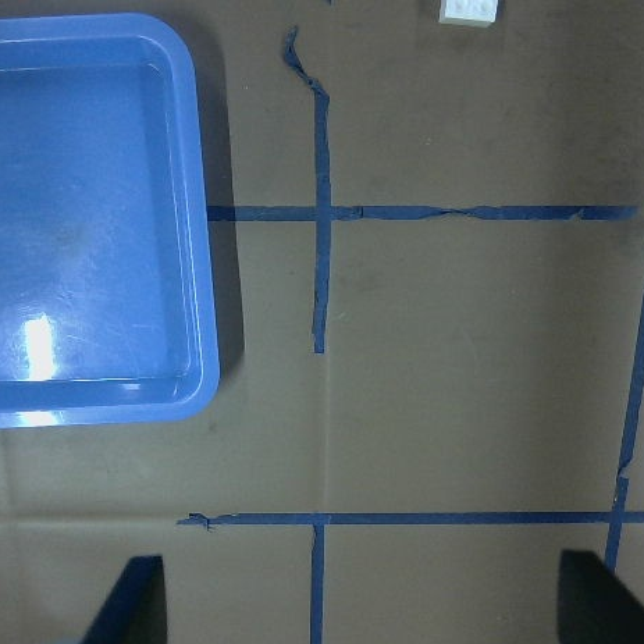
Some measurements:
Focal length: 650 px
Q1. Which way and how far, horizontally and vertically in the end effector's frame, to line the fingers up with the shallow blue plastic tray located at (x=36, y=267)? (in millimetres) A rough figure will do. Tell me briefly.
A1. Shift 207 millimeters to the left and 71 millimeters up.

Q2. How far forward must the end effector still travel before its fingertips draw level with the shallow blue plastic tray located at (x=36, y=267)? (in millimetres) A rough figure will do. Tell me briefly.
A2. 307 millimeters forward.

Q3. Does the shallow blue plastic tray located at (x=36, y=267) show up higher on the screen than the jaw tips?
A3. Yes.

